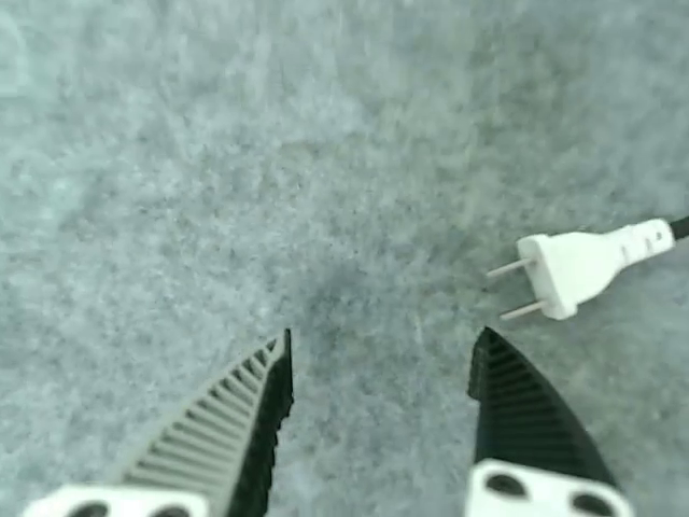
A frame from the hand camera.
Compute the depth of the plug seen at <571, 270> in camera coordinates. Tell me briefly. Answer: I'd estimate 13.2cm.
the depth at point <591, 177>? Tell me briefly. Answer: 14.8cm, roughly.
Report the depth value at point <348, 333>. Tell me briefly. Answer: About 14.2cm from the camera.
Looking at this photo, what's the depth of point <24, 490>? Tell me briefly. Answer: Depth: 13.5cm.
Taking 9cm as the threshold, is point <286, 307> beyond it from the camera? Answer: yes
At what distance from the camera does point <654, 108> appear? Tell me briefly. Answer: It's 15.0cm away.
Could you tell me how far apart the plug seen at <571, 270> and point <46, 477> really are? Tell me briefly. Answer: I'd say 15.6cm.
the depth at point <46, 477>? Tell me briefly. Answer: It's roughly 13.6cm from the lens.
